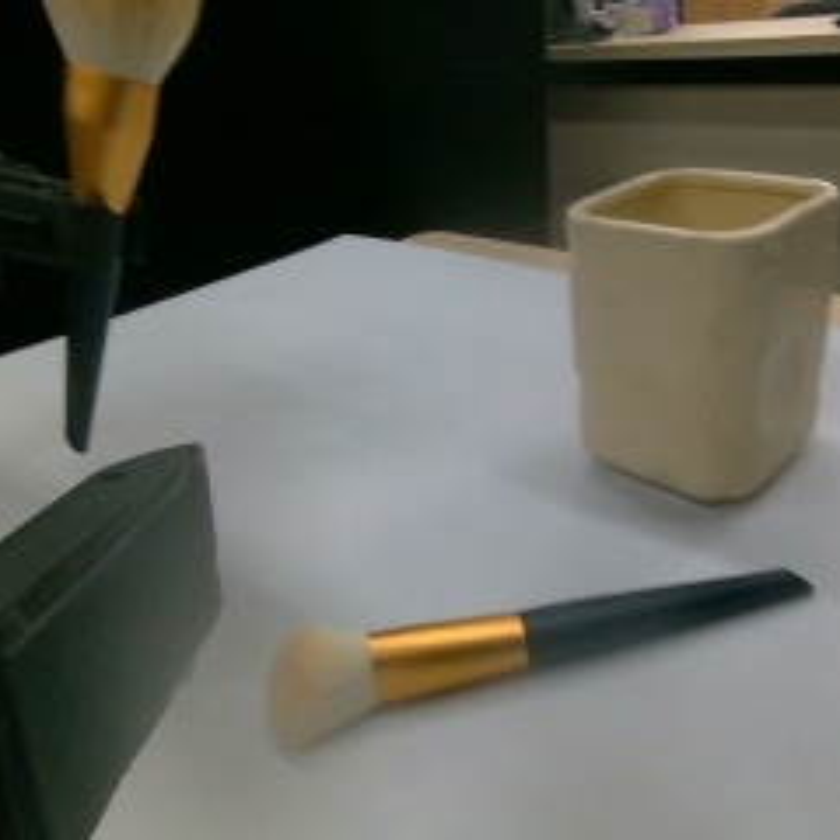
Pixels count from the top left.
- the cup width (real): 94 mm.
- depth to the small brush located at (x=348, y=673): 214 mm.
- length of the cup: 137 mm.
